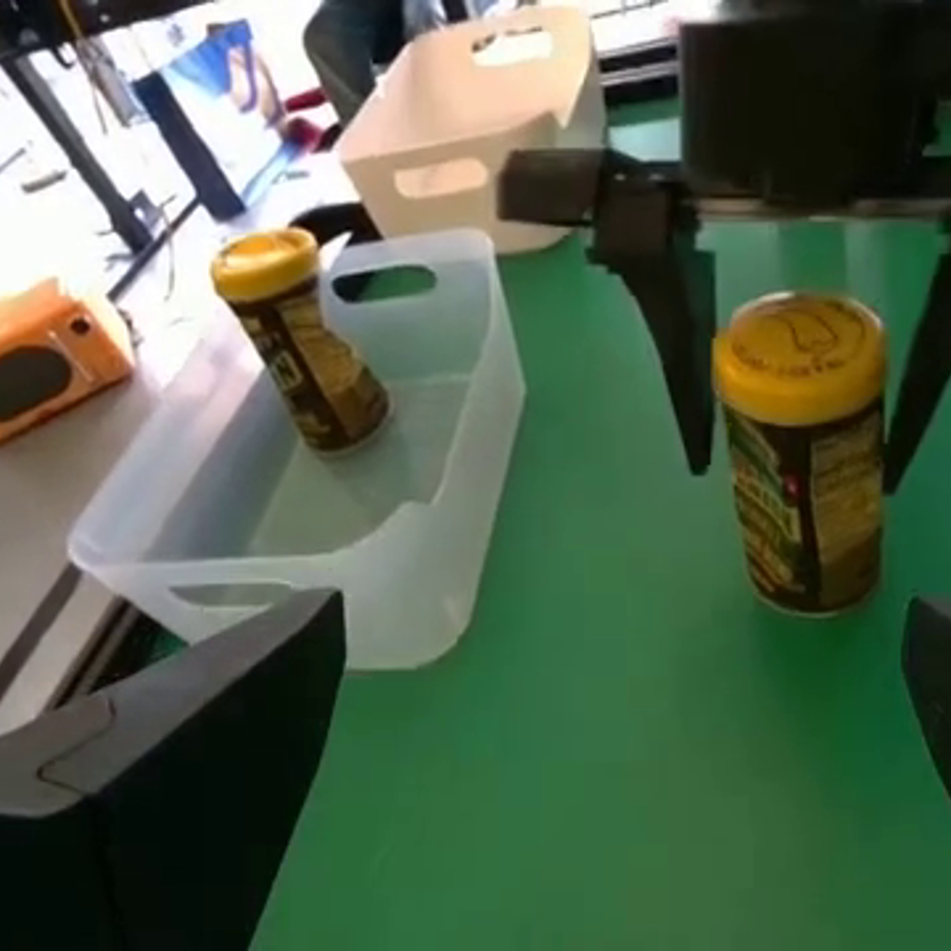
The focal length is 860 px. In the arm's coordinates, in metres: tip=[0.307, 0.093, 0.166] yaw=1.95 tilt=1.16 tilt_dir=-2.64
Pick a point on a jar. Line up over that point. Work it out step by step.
Jar: at (801, 455)
Spot straight below the gripper: below the picture
Offset right in the picture ≈ 0.039 m
Offset up in the picture ≈ 0.117 m
Picture right, in the arm's axes = (cos(yaw), sin(yaw)) = (cos(1.95), sin(1.95)) = (-0.370, 0.929)
Picture up, in the arm's axes = (-sin(yaw), cos(yaw)) = (-0.929, -0.370)
Move = offset right × picture right + offset up × picture up = 0.039 × (-0.370, 0.929) + 0.117 × (-0.929, -0.370) = (-0.123, -0.007) m
Target = tip + move = (0.307, 0.093) + (-0.123, -0.007) = (0.184, 0.086) m
Length of the move = √((-0.123)² + (-0.007)²) = 0.123 m
Lined up before moving (within 0.02 m)? 0.123 ≥ 0.02, so no
